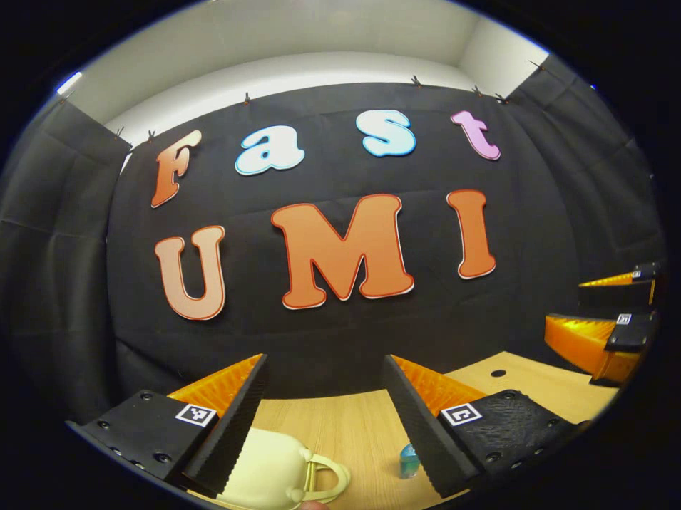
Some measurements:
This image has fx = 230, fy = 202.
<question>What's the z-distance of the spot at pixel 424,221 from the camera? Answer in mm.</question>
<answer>670 mm</answer>
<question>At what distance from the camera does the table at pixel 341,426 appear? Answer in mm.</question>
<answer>475 mm</answer>
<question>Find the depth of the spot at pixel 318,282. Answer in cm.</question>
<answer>65.7 cm</answer>
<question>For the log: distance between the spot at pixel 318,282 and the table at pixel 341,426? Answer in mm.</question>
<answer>503 mm</answer>
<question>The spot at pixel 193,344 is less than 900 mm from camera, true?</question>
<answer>Yes</answer>
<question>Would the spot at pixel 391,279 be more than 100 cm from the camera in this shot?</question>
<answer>No</answer>
